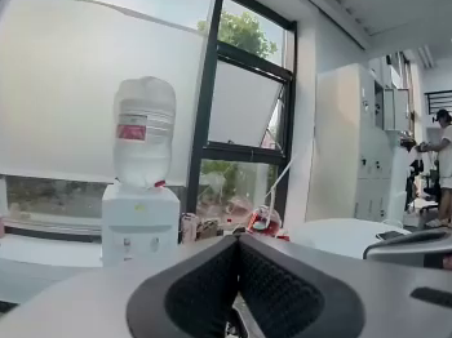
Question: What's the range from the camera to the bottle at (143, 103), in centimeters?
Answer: 70.2

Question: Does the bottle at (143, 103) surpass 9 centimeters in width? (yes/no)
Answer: Yes

